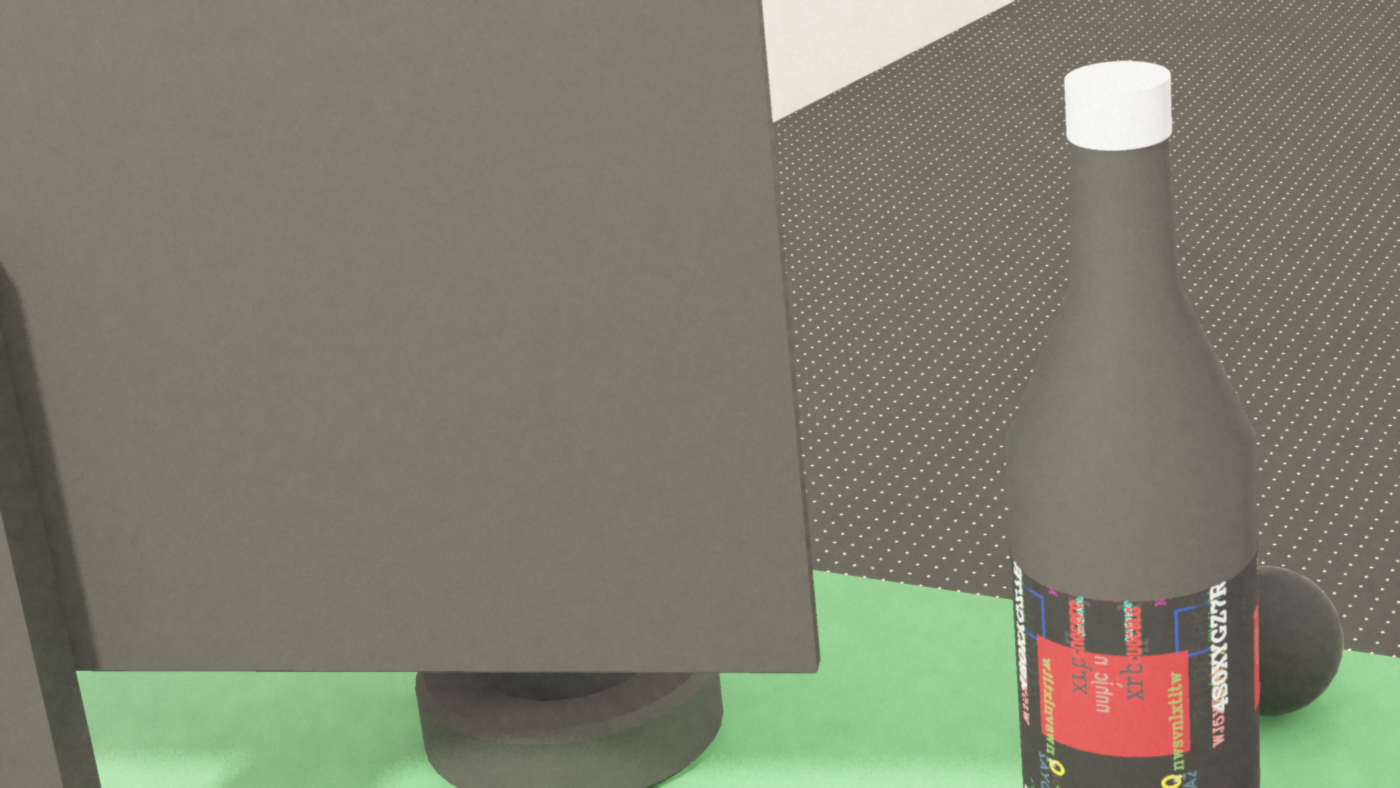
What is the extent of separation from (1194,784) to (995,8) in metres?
4.728

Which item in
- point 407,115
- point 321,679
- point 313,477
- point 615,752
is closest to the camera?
point 407,115

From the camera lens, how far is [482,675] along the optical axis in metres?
1.000

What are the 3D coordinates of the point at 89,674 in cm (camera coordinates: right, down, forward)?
(-26.2, 12.1, 111.2)

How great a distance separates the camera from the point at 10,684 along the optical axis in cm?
82.2

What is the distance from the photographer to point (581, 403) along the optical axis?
0.776 m

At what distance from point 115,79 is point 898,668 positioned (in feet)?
1.431

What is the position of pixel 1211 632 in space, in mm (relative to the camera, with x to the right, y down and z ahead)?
(154, 72, 781)

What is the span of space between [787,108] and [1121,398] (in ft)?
13.651

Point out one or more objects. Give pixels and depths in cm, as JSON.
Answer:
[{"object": "bottle", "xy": [1131, 489], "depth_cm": 75.7}]

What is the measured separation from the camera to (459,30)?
73.4 cm

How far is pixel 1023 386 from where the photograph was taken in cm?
362.9

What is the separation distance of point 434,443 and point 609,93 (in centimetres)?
12.8

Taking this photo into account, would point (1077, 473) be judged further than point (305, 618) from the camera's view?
No

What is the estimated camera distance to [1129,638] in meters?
0.777

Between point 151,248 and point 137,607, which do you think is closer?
point 151,248

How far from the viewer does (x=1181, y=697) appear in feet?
2.576

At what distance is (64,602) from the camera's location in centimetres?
83.8
